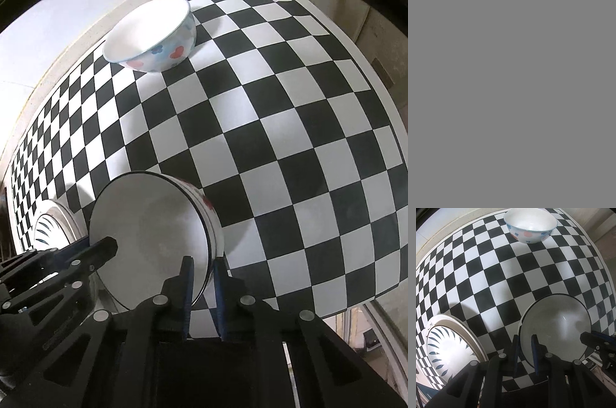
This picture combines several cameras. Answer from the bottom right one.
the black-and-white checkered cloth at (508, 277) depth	7 inches.
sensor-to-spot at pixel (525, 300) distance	7 inches.
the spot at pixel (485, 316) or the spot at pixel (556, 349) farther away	The spot at pixel (485, 316).
